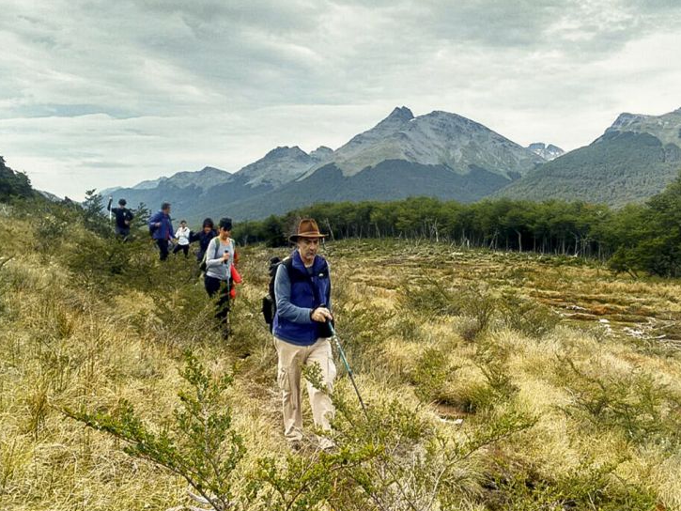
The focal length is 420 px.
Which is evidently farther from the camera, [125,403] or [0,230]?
[0,230]

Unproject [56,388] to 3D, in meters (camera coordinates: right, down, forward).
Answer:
(-2.26, 1.05, 3.28)

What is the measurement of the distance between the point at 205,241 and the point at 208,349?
4.53 metres

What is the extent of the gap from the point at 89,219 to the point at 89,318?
15.6m

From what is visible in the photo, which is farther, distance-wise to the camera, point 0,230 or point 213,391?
point 0,230

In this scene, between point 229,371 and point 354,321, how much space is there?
8.11 feet

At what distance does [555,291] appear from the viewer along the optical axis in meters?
28.4

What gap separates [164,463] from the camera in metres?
2.06

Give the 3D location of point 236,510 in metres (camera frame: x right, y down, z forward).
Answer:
(-0.52, 1.26, 2.12)

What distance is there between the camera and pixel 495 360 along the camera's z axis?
7.20 meters

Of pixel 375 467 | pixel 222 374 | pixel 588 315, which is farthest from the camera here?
pixel 588 315

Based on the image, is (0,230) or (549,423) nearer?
(549,423)

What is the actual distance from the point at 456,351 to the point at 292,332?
4.85m

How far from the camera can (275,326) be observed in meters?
4.15

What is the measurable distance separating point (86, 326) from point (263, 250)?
905 inches

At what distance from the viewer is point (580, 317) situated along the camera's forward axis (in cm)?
1953

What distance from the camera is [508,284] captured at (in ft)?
89.0

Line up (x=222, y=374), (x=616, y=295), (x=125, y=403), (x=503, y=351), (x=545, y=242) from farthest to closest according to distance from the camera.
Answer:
(x=545, y=242), (x=616, y=295), (x=503, y=351), (x=222, y=374), (x=125, y=403)

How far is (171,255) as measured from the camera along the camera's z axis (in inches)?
455

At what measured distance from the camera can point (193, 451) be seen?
235cm

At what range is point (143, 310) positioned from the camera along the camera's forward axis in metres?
6.35

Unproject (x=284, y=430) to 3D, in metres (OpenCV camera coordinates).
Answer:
(-0.58, 1.77, 4.34)

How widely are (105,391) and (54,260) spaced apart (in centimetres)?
763
